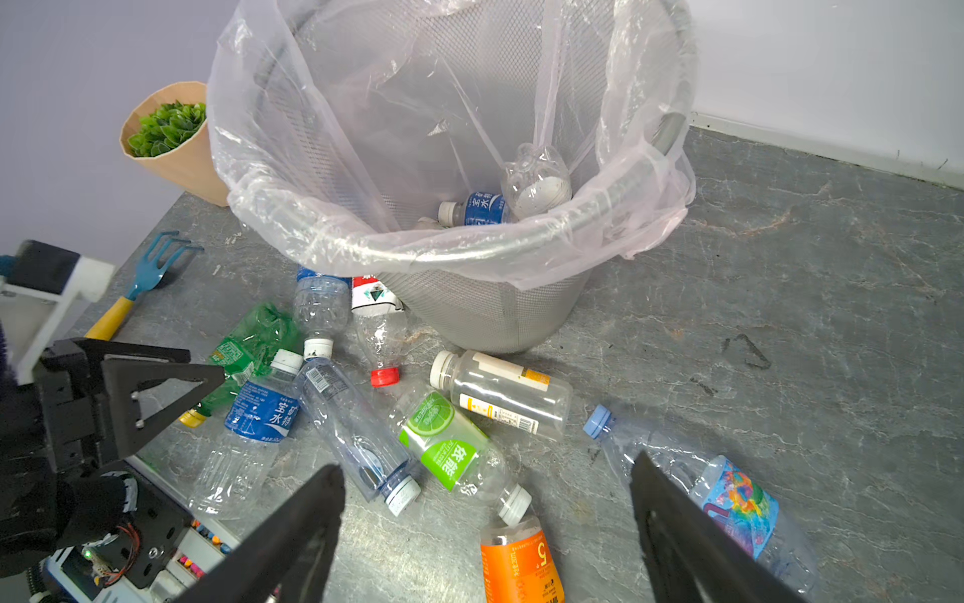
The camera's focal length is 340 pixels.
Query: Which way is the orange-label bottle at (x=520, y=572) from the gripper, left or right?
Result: right
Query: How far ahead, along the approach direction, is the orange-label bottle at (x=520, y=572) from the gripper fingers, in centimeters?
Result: 9.4 centimeters
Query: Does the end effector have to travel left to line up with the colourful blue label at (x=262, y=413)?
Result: yes
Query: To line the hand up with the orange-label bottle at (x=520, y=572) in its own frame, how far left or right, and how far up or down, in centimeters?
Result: 3.0 centimeters right, 24.2 centimeters down
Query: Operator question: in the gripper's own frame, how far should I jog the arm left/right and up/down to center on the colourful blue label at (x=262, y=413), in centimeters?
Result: 23.8 centimeters left, 18.6 centimeters down
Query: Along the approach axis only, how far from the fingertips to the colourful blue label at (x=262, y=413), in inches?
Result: 8.2 inches
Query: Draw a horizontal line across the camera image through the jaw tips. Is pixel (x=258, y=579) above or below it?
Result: below
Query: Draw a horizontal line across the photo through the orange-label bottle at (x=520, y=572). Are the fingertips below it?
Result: no
